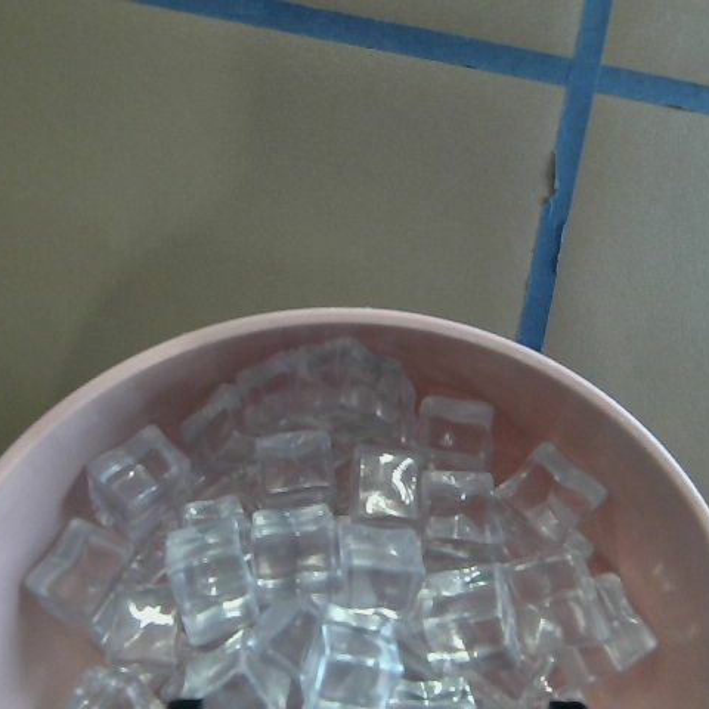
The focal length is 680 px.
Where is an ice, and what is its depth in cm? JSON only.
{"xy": [71, 582], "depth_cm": 19.8}
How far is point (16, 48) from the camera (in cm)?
24.0
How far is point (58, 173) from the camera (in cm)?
24.3
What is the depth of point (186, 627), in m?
0.191
